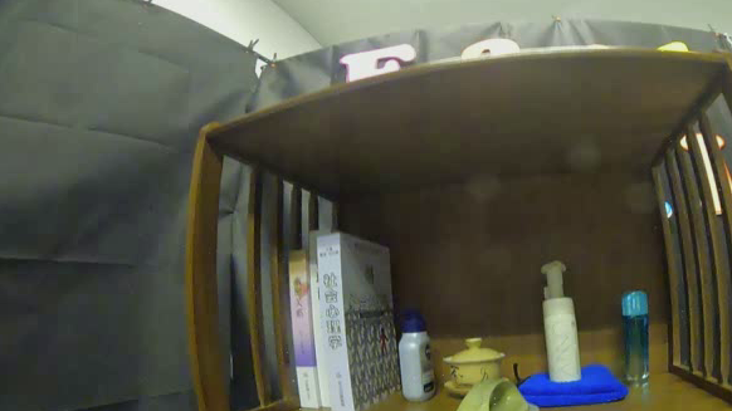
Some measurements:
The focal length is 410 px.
depth of the lidded tea cup at pixel (474, 366) ... 46.1cm
the white pump bottle at pixel (561, 327) distance from viewpoint ... 46.9cm
measured depth of the blue bottle at pixel (635, 336) ... 41.8cm
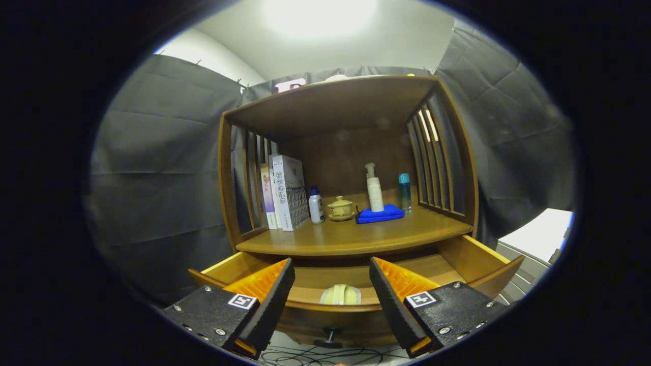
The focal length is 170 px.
depth of the dark cap at pixel (314, 190) ... 53.0cm
the saucer at pixel (341, 217) distance from viewpoint ... 51.4cm
measured depth of the white pump bottle at pixel (375, 189) ... 53.4cm
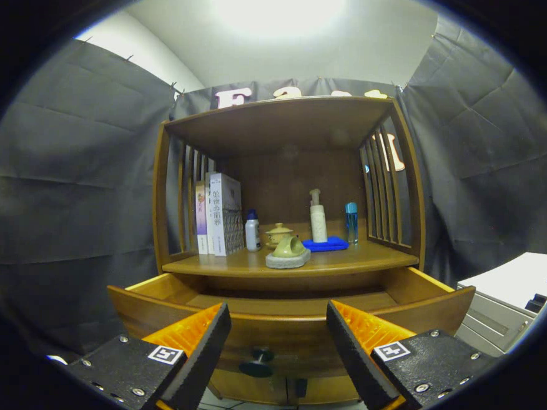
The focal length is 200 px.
depth of the point at (391, 340) ... 6.8cm
the point at (303, 190) distance from viewpoint ... 71.0cm
measured depth of the wooden cabinet at pixel (287, 172) ... 72.5cm
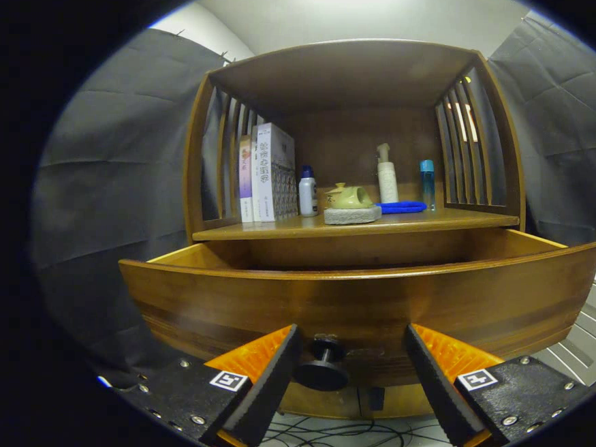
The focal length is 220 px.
depth of the grey block at pixel (353, 214) ... 29.4cm
the drawer at pixel (360, 300) distance from viewpoint ... 13.1cm
measured depth of the white pump bottle at pixel (387, 175) ... 50.8cm
